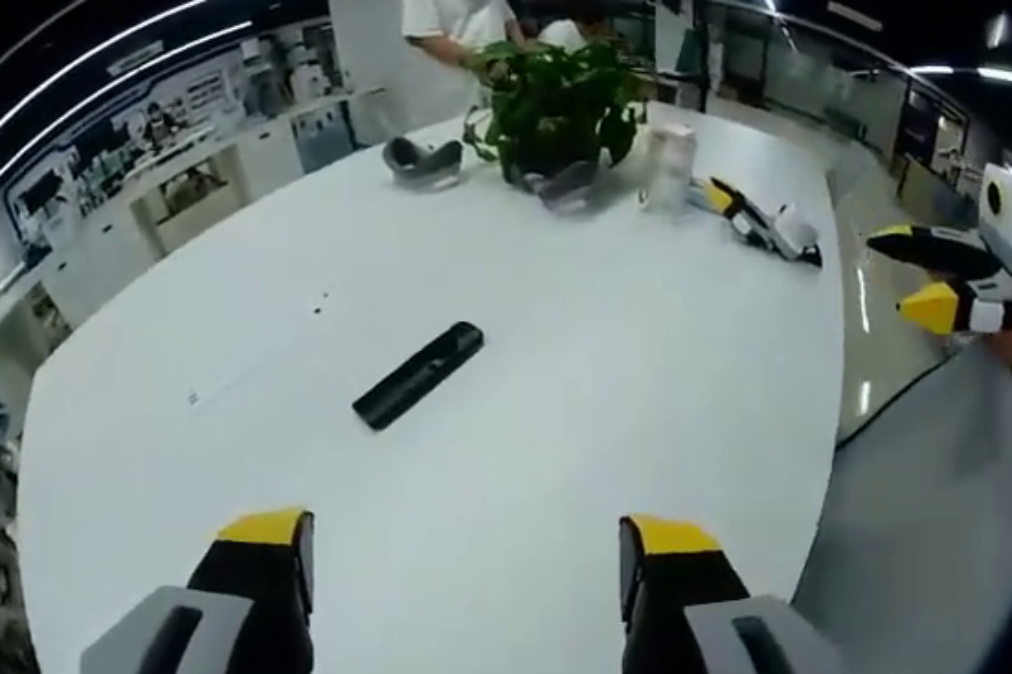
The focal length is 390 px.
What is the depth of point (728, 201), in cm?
47.6
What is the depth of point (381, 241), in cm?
58.1
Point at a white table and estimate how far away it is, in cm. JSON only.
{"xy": [595, 401], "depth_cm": 33.3}
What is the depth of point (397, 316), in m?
0.447
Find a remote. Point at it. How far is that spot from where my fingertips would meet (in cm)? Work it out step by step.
Where the fingertips would meet: at (460, 467), depth ≈ 12.4 cm
Remote: at (416, 373), depth ≈ 37.3 cm
Ahead = object depth - fingertip depth = 37.3 - 12.4 = 24.9 cm
Right of the fingertips ≈ -4.8 cm
Down from the fingertips ≈ 0.3 cm
Straight-line distance = √(ahead² + right² + down²) = √(24.9² + (-4.8)² + 0.3²) = 25.4 cm
